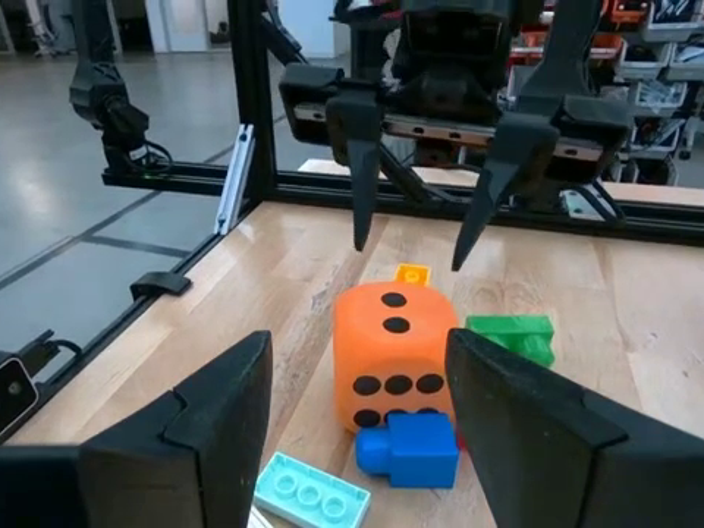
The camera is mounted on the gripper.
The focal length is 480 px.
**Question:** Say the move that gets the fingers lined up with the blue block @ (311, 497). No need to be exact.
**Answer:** Left by 11 millimetres / down by 166 millimetres.

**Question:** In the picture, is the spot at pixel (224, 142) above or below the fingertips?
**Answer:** Above.

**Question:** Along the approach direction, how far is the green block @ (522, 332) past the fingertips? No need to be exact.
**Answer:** ~221 millimetres.

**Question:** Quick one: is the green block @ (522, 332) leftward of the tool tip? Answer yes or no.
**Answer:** No.

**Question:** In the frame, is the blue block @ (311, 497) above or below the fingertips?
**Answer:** Below.

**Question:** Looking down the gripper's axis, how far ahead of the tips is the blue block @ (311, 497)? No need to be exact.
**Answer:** ~113 millimetres.

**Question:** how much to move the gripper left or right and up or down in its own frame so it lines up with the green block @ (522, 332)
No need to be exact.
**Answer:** Right by 149 millimetres / down by 117 millimetres.

